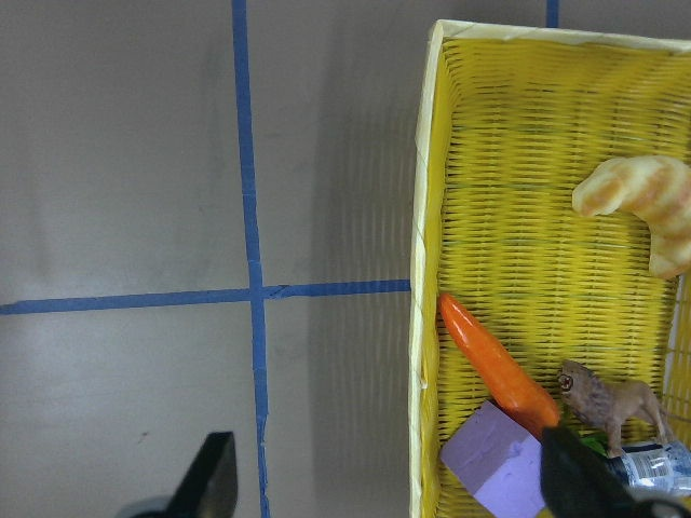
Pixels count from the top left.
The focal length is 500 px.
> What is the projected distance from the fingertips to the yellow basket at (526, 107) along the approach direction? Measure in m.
0.241
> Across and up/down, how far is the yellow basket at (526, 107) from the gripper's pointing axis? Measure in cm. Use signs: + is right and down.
(12.3, -15.1)
